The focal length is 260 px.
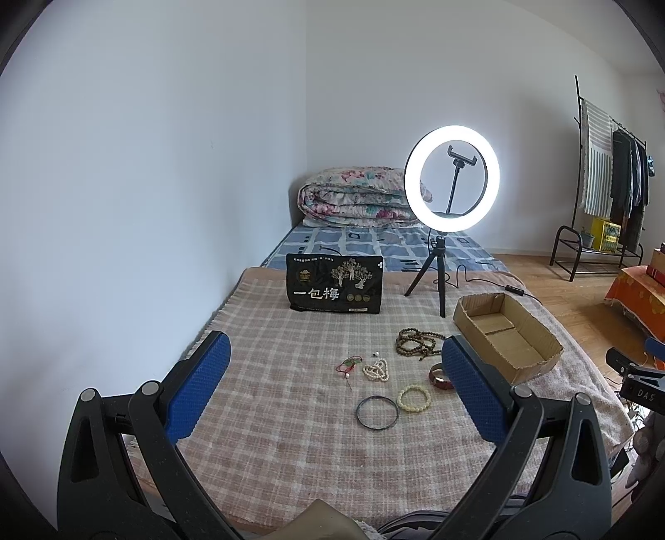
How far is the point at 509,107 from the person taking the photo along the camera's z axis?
1393 mm

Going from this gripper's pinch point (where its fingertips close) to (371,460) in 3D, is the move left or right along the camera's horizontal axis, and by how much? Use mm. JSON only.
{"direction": "right", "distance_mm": 56}

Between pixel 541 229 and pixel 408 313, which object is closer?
pixel 408 313

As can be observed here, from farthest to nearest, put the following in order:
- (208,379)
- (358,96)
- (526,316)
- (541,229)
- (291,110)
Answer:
1. (541,229)
2. (358,96)
3. (291,110)
4. (526,316)
5. (208,379)

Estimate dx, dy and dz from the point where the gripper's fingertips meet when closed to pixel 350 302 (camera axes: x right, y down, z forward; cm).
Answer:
(4.5, 6.7, 49.8)

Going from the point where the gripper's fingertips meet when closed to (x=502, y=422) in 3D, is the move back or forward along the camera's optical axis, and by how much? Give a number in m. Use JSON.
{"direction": "back", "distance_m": 0.076}

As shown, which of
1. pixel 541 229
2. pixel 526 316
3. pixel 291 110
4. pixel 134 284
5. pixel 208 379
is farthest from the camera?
pixel 541 229

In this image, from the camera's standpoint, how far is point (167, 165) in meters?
0.403

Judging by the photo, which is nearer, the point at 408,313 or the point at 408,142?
the point at 408,313

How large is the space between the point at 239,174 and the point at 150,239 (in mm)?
425

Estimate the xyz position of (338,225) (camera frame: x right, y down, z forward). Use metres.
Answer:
(0.029, -0.201, 1.423)

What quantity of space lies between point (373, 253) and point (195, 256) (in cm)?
71.1

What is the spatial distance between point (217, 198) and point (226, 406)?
506 mm

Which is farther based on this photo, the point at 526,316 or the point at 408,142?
the point at 408,142

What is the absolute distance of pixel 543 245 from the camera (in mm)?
1791

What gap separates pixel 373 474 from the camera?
0.259m

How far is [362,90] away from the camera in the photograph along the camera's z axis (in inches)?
59.39

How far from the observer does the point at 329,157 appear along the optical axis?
1729 millimetres

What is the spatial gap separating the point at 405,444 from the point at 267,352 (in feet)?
1.063

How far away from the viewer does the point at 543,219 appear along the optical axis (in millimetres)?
1704

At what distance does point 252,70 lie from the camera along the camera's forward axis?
2.272ft

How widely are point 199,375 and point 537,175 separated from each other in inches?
96.78

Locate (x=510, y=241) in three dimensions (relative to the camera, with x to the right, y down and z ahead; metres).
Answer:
(1.550, -0.172, 1.848)

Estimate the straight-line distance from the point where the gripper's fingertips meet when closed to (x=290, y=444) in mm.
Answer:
306

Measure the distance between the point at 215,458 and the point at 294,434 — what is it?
0.437 ft

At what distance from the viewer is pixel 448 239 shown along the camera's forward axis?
124.8 cm

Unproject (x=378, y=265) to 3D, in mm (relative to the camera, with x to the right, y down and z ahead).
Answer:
(109, 9, 602)
